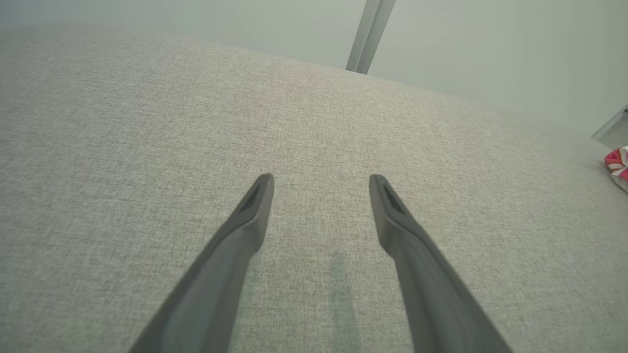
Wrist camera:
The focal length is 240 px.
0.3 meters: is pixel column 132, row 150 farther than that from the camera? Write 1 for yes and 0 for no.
0

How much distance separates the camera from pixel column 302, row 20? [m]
Estimated at 0.567 meters.

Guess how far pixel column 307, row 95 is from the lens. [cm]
24.9 centimeters or so.

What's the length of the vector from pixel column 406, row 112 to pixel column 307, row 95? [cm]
Straight line: 11.5 centimeters.

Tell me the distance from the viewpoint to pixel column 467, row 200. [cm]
Pixel column 467, row 200 sits about 19.0 centimeters away.

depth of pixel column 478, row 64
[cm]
Estimated at 69.2 centimeters.

